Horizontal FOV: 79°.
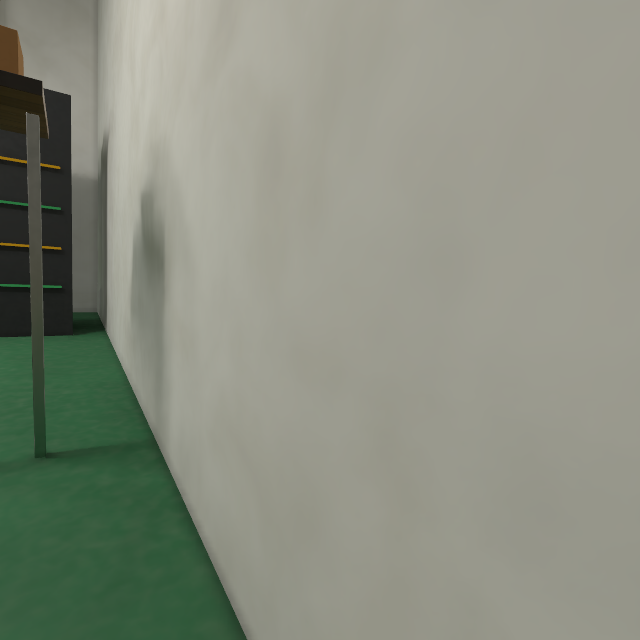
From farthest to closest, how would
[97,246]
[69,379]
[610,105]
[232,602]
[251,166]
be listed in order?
1. [97,246]
2. [69,379]
3. [232,602]
4. [251,166]
5. [610,105]

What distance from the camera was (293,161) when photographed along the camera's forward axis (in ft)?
1.856

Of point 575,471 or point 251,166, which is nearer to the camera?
point 575,471

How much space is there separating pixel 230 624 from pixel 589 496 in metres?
0.780

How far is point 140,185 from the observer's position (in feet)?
5.463

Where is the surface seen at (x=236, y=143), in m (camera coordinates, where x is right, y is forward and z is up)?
(-0.162, 0.749, 0.342)

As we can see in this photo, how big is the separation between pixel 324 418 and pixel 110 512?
868mm

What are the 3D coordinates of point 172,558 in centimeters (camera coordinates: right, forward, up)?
(-34.4, 90.2, -55.7)

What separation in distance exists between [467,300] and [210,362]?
0.694 metres

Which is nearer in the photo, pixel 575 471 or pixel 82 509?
pixel 575 471

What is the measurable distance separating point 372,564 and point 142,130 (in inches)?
69.97

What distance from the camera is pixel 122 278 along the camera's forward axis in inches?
86.54

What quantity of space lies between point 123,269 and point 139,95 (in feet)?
2.963

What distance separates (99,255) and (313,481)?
3.717 m

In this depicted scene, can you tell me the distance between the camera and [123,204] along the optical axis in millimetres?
2130

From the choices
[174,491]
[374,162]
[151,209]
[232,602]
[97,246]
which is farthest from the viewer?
[97,246]

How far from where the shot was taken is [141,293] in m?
1.672

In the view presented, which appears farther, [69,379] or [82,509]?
[69,379]

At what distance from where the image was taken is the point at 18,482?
112.4 cm

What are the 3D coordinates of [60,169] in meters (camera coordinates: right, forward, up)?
(-1.769, 2.635, 1.026)

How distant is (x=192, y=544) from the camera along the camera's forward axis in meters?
0.951

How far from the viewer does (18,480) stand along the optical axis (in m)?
1.133

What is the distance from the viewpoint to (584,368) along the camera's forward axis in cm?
25.2
